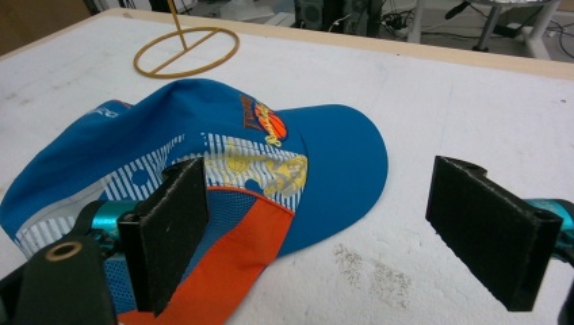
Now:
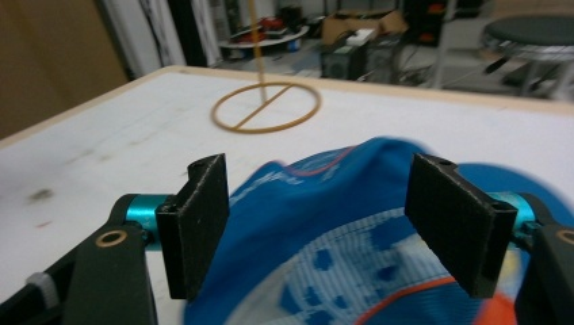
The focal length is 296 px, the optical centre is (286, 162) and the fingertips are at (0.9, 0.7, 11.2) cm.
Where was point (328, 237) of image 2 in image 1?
[142, 161]
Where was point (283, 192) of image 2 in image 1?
[84, 121]
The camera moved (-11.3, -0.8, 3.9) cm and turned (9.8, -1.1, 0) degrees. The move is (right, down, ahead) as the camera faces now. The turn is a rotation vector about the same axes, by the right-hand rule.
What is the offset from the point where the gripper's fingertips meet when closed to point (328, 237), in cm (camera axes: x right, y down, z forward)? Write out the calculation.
Same point in image 1: (142, 161)
Lens distortion: small
Corrected for the turn = (142, 161) rotated by (-9.8, 1.1, 0) degrees = (147, 212)
Shift in x = 147 - 328 = -181 px
Pixels from centre = 147 - 286 = -139 px
Depth = (focal length × move right - pixels from centre × move ahead) / shift = (296 × (-11.3) - (-139) × 3.9) / (-181) = (-3344.8 - (-542.1)) / (-181) = -2802.7 / (-181) = 15.5 cm
Right of the camera = (x - centre x) × depth / focal length = (328 - 286) × 15.5 / 296 = 2.2 cm
Down from the camera = (y - centre y) × depth / focal length = (237 - 162) × 15.5 / 296 = 3.9 cm
Offset = (right, down, depth) - fingertips = (2.2, 3.9, 15.5) - (0.9, 0.7, 11.2) = (1.3, 3.2, 4.3) cm
Between the fingers? no
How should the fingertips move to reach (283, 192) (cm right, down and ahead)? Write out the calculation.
Same point in image 1: (84, 121)
Lens distortion: small
Corrected for the turn = (84, 121) rotated by (-9.8, 1.1, 0) degrees = (94, 172)
Shift in x = 94 - 283 = -189 px
Pixels from centre = 94 - 286 = -192 px
Depth = (focal length × move right - pixels from centre × move ahead) / shift = (296 × (-11.3) - (-192) × 3.9) / (-189) = (-3344.8 - (-748.8)) / (-189) = -2596 / (-189) = 13.7 cm
Right of the camera = (x - centre x) × depth / focal length = (283 - 286) × 13.7 / 296 = -0.1 cm
Down from the camera = (y - centre y) × depth / focal length = (192 - 162) × 13.7 / 296 = 1.4 cm
Offset = (right, down, depth) - fingertips = (-0.1, 1.4, 13.7) - (0.9, 0.7, 11.2) = (-1.0, 0.7, 2.5) cm
Between the fingers? no
